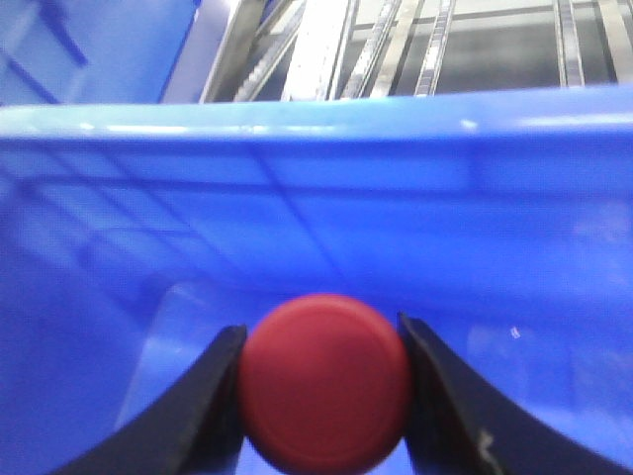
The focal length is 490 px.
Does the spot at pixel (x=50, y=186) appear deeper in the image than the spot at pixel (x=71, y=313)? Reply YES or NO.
NO.
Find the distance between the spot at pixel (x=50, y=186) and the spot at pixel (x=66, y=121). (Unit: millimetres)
Roughly 54 millimetres in a straight line.
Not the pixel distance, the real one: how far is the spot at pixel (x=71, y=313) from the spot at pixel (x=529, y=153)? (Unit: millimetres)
Approximately 230 millimetres.
